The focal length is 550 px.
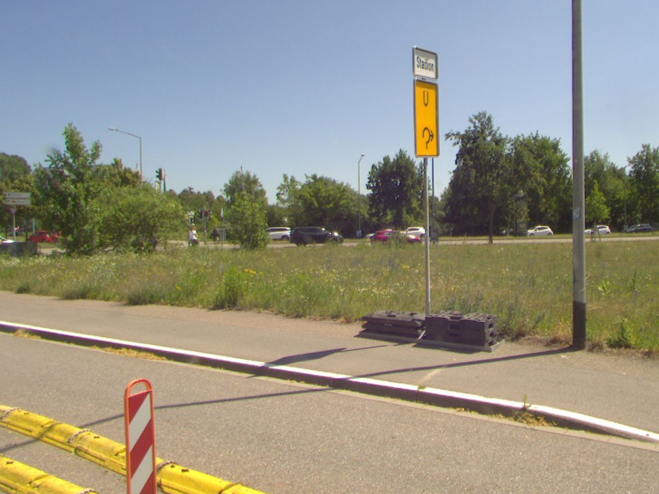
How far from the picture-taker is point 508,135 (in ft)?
145

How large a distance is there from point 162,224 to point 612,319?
24.1 meters

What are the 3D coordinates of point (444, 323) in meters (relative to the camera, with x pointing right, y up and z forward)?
(1.40, -0.90, 6.62)

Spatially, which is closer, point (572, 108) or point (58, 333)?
point (572, 108)

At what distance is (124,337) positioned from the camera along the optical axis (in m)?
8.13

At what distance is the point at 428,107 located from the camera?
688cm

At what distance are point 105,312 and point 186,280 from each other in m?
1.59

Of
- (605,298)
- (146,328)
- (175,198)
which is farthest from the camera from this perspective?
(175,198)

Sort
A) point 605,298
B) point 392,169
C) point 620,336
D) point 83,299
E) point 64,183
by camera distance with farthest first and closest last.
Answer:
1. point 392,169
2. point 64,183
3. point 83,299
4. point 605,298
5. point 620,336

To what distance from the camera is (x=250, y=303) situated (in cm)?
996

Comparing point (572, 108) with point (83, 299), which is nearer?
point (572, 108)

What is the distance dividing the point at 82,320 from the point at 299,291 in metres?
3.51

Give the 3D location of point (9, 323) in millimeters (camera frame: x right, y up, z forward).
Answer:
(-5160, -1180, 9708)

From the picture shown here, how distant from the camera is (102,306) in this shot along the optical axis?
11.2 m

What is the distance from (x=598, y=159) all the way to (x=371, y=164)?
3292 centimetres

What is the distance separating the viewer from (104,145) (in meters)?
25.9

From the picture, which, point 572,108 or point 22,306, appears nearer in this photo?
point 572,108

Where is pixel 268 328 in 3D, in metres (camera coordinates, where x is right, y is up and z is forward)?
(-0.88, -1.14, 8.28)

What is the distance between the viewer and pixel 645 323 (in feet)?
21.0

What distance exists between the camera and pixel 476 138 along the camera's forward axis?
1762 inches

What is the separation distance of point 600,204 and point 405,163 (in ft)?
87.8

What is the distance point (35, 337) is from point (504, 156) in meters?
39.9

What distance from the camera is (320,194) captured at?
6783cm
